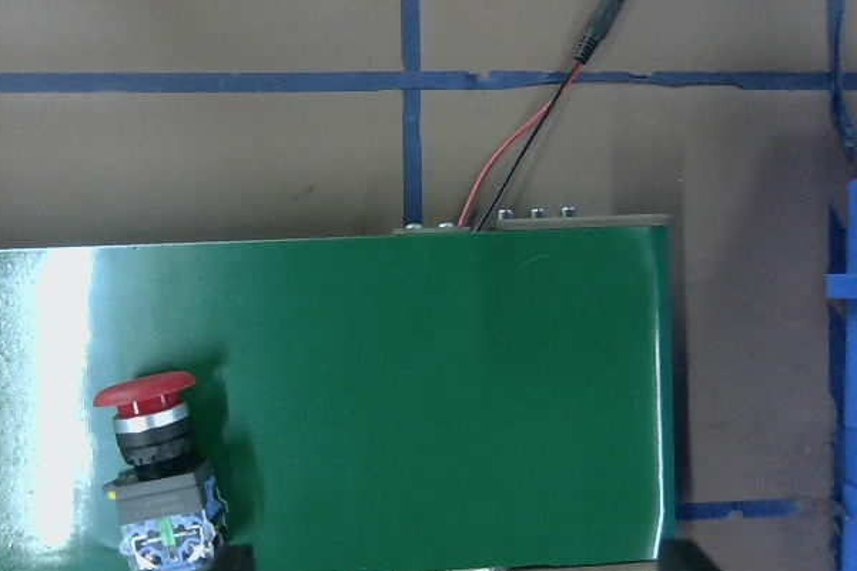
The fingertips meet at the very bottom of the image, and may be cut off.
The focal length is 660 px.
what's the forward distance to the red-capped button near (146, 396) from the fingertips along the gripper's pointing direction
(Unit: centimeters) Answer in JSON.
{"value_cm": 11.4}
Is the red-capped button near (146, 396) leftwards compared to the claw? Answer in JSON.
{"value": true}
